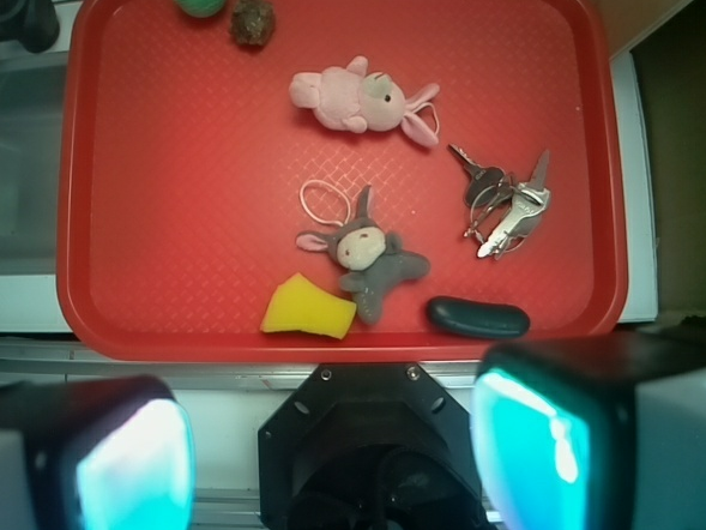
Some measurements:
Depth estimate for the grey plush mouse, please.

About 244 millimetres.

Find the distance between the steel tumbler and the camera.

Not visible.

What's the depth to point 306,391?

About 260 millimetres.

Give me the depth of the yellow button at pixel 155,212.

Not in view.

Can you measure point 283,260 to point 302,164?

About 70 millimetres.

